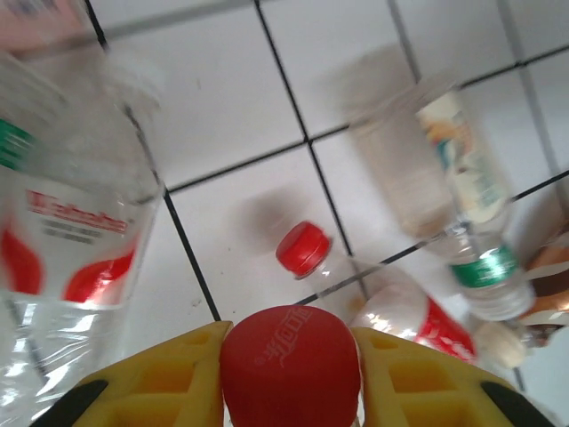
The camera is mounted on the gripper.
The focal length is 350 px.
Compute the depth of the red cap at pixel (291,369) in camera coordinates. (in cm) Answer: ~7.5 cm
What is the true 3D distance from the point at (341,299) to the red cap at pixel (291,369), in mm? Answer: ~176 mm
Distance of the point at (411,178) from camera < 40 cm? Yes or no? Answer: Yes
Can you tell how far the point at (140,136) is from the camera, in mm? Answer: ~212 mm
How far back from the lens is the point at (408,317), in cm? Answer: ~19.2 cm
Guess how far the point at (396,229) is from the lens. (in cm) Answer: ~25.6 cm
